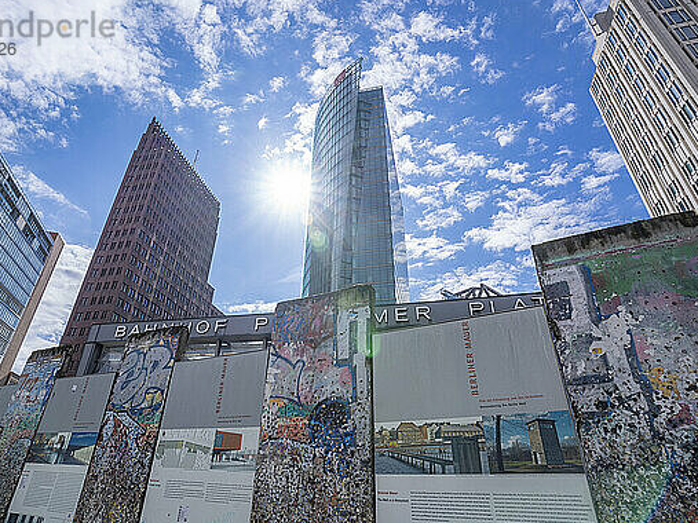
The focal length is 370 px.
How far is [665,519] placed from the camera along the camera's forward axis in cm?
617

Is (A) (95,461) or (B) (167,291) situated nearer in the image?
(A) (95,461)

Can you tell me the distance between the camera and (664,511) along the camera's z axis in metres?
6.21

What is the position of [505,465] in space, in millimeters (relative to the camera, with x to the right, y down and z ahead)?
(3086, 4046, 7577)

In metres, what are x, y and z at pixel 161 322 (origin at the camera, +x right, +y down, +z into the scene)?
(-15.86, 5.15, 30.43)

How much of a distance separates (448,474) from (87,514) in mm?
12128

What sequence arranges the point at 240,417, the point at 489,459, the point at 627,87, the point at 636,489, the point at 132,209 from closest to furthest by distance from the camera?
the point at 636,489
the point at 489,459
the point at 240,417
the point at 627,87
the point at 132,209

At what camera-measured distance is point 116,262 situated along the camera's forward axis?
61.4 meters

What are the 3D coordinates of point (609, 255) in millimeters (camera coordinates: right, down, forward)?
(5543, -141, 8281)

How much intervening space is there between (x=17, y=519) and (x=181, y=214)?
71.5 metres

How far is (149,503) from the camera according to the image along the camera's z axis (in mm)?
11179

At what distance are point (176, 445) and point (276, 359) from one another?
451 centimetres

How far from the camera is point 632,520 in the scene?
633 centimetres

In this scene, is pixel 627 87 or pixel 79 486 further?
pixel 627 87

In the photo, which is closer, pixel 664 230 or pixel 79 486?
pixel 664 230

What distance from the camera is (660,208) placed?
47.2 metres

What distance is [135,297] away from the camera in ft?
203

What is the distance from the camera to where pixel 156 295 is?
67.8 metres

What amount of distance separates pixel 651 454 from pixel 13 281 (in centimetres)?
9647

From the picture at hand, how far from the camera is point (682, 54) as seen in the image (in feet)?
122

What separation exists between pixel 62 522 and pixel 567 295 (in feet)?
55.8

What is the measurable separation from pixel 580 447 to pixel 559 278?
3.38 meters

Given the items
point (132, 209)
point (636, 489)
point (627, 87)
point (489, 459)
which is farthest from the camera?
point (132, 209)
